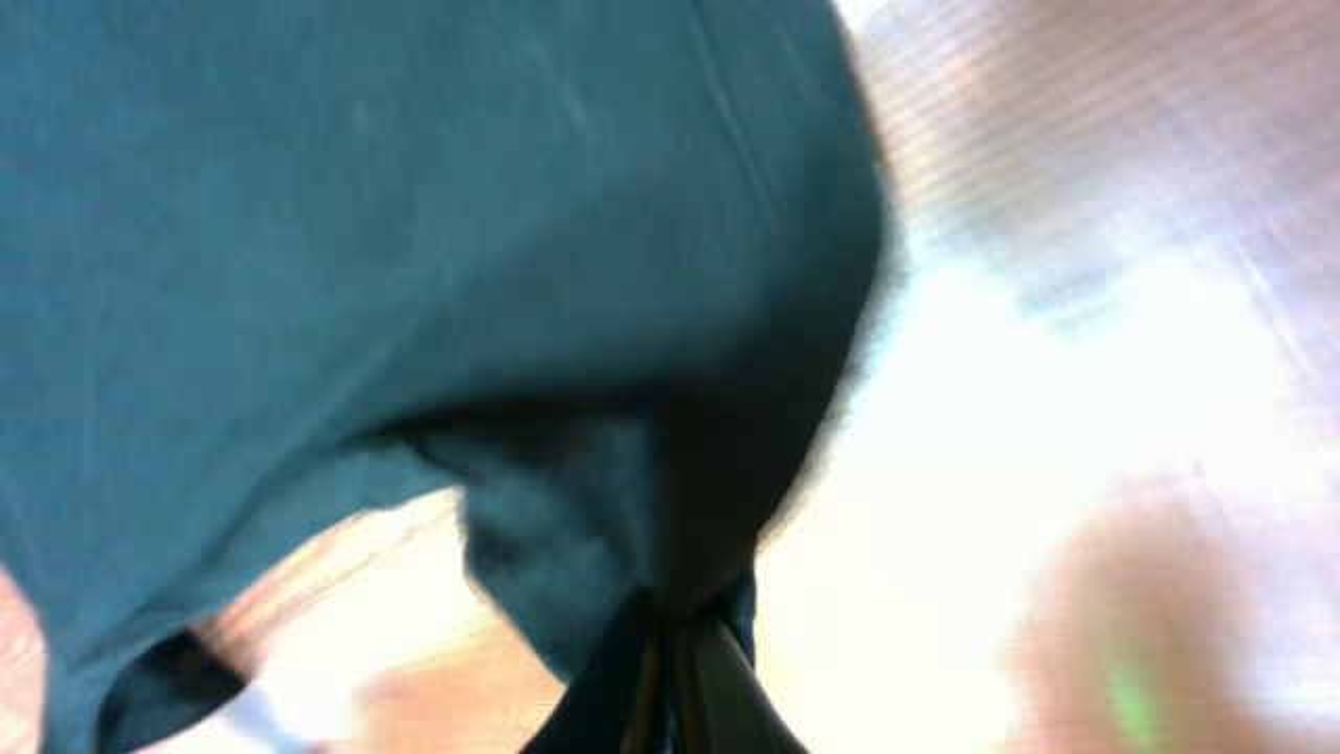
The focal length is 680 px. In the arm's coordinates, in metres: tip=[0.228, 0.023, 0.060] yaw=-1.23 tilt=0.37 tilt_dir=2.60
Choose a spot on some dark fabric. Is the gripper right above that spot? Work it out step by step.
Dark fabric: at (430, 244)
Going straight down, the gripper lands at: (764, 331)
Error right in the image ≈ -0.087 m
Error up in the image ≈ 0.006 m
Image right, in the arm's axes = (cos(yaw), sin(yaw)) = (cos(-1.23), sin(-1.23)) = (0.334, -0.942)
Image up, in the arm's axes = (-sin(yaw), cos(yaw)) = (0.942, 0.334)
Move = error right × image right + error up × image up = -0.087 × (0.334, -0.942) + 0.006 × (0.942, 0.334) = (-0.023, 0.084) m
Goal = tip + move = (0.228, 0.023) + (-0.023, 0.084) = (0.205, 0.107) m
Distance to move = √((-0.023)² + 0.084²) = 0.087 m
Lined up (within 0.02 m)? 0.087 ≥ 0.02, so no
